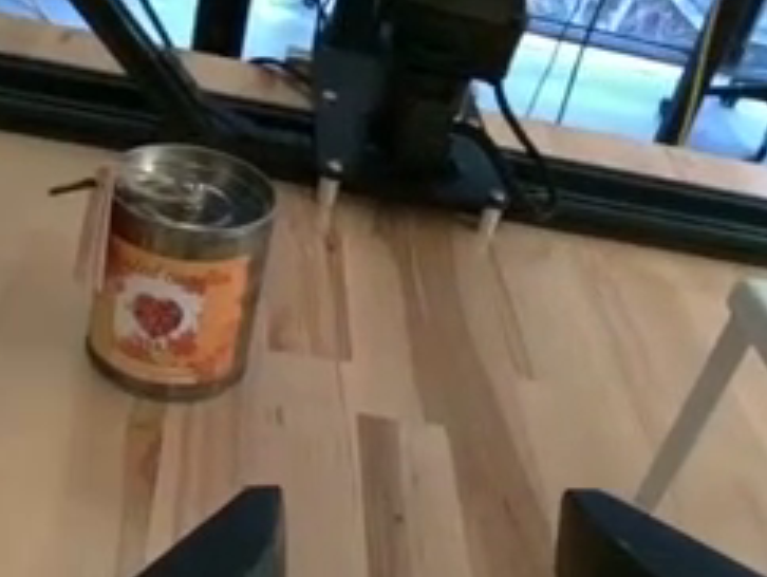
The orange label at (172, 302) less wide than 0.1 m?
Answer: yes
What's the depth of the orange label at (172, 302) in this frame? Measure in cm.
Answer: 43.6 cm
